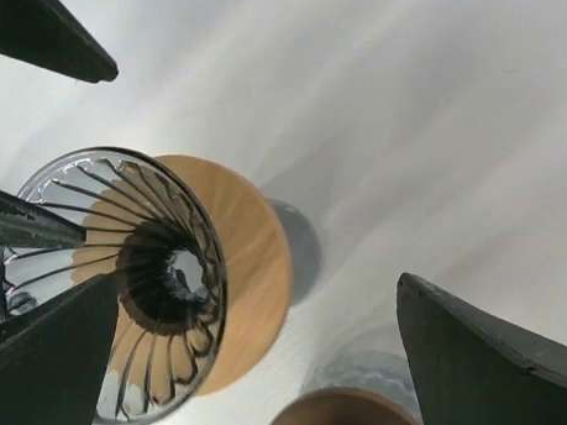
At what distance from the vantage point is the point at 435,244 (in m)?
0.33

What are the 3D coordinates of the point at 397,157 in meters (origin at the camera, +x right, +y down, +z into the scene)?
(0.079, -0.038, 0.342)

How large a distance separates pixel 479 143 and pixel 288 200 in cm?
13.6

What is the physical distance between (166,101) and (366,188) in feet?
0.58

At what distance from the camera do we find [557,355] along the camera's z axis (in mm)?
86

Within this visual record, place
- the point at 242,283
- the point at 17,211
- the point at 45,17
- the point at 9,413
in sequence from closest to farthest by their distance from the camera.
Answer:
the point at 9,413
the point at 17,211
the point at 45,17
the point at 242,283

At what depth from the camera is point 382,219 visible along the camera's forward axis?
1.127 ft

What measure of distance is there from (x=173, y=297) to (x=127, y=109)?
220 mm

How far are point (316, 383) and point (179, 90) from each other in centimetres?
25.2

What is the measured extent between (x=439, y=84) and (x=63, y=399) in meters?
0.31

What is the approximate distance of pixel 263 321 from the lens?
219 mm

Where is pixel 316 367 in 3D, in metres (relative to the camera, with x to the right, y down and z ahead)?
(0.024, 0.114, 0.353)

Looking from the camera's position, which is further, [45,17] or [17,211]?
[45,17]

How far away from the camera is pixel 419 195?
33.7 centimetres

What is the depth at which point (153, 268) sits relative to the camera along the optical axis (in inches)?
9.69

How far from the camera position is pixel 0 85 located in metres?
0.45

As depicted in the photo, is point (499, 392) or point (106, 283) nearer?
point (499, 392)

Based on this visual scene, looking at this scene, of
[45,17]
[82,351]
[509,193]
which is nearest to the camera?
[82,351]

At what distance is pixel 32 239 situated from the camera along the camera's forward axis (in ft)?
0.49

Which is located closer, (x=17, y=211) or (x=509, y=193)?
(x=17, y=211)

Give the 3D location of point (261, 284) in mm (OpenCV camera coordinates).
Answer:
(-10, 33, 220)

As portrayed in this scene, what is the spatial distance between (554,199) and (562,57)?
0.09 m

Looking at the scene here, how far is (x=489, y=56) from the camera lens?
1.073 feet
